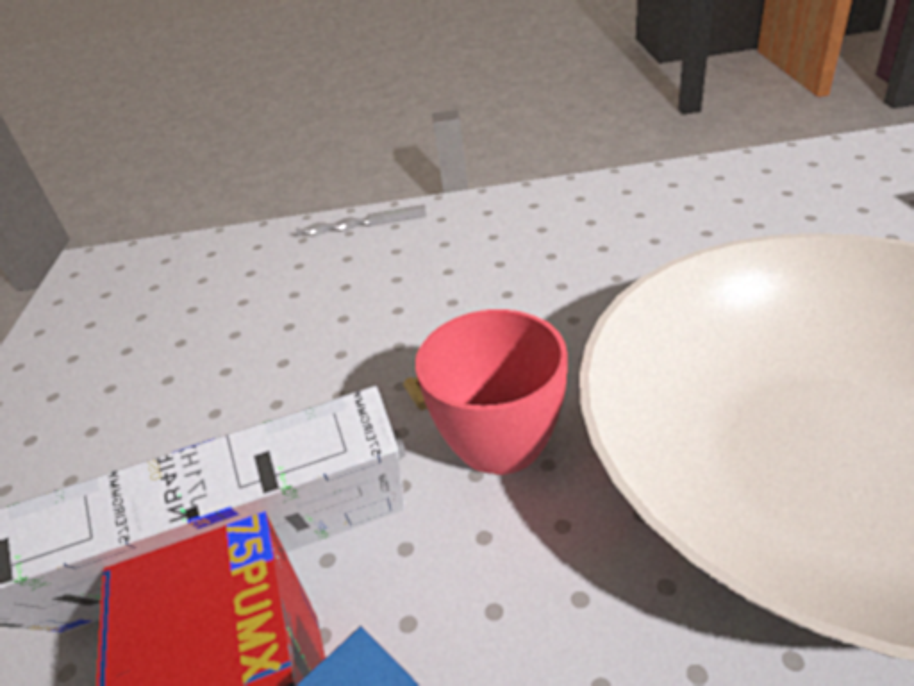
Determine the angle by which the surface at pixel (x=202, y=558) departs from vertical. 90°
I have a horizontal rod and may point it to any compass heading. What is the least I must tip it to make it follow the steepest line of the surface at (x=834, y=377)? 0°
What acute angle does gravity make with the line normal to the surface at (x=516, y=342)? 84°
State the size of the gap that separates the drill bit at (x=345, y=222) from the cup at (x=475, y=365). 15.4 centimeters
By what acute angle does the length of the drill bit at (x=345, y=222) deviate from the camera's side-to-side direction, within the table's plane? 7°
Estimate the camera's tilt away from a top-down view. 50°
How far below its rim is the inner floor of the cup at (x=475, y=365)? 4.2 centimeters
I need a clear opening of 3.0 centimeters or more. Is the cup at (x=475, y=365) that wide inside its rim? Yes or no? yes
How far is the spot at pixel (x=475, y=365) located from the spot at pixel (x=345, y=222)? 16.7 centimeters
